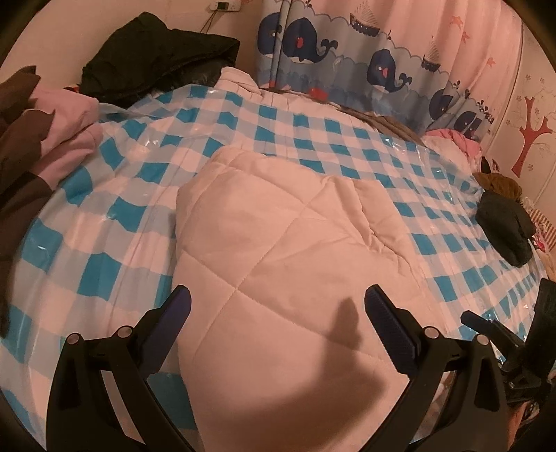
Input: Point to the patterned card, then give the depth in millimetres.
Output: I'd need a view that shows the patterned card, and this one doesn't.
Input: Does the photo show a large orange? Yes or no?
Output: no
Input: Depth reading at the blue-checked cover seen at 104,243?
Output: 186 mm
